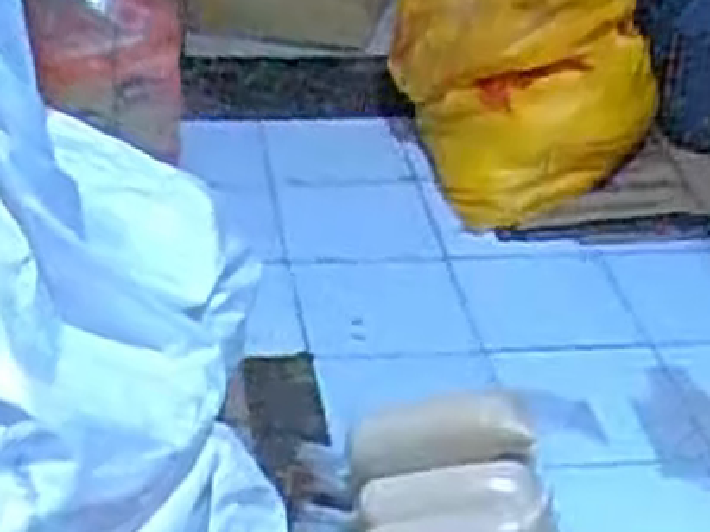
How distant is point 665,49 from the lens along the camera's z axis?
5.873 ft

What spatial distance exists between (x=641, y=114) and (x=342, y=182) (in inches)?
15.86

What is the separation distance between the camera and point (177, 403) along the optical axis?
0.777m

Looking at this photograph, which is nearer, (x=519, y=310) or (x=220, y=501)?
(x=220, y=501)

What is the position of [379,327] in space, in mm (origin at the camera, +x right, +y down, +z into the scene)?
(27, 71, 1558)

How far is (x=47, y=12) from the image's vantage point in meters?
1.426

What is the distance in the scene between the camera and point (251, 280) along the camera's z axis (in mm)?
1137

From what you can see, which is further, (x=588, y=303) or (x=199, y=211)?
(x=588, y=303)

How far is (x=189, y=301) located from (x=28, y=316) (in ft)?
1.352

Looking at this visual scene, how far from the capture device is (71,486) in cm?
67.1

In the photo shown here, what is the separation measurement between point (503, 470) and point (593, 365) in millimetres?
599

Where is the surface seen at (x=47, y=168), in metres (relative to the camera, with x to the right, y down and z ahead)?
(-0.180, -0.057, 0.779)

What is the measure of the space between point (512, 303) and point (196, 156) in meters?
0.437

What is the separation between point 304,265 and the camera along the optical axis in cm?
163.7

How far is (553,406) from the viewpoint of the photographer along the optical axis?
148.3cm

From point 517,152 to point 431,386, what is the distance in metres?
0.402

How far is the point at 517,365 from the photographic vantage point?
1532 millimetres

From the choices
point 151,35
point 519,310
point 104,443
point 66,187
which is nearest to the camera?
point 104,443

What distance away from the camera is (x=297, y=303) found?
1584mm

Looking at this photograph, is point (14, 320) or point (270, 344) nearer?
point (14, 320)

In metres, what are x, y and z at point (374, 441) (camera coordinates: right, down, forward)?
(0.013, 0.131, 1.005)

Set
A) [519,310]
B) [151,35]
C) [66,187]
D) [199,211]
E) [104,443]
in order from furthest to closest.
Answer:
[519,310]
[151,35]
[199,211]
[66,187]
[104,443]

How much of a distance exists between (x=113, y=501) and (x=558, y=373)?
914 mm
